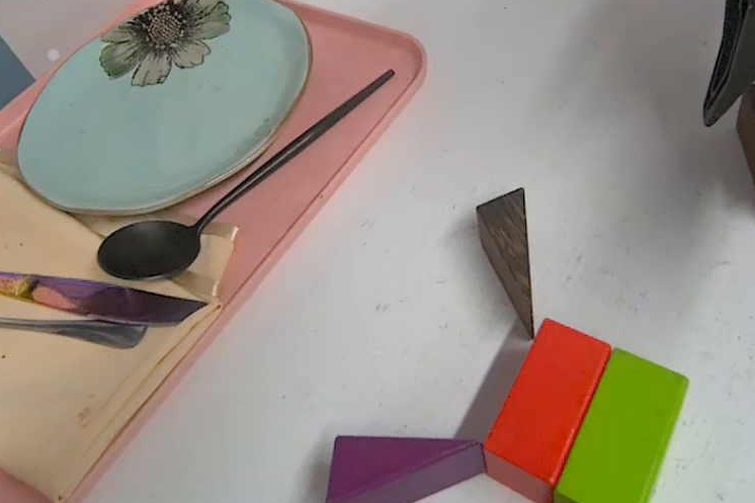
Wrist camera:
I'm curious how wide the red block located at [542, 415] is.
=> 0.029 metres
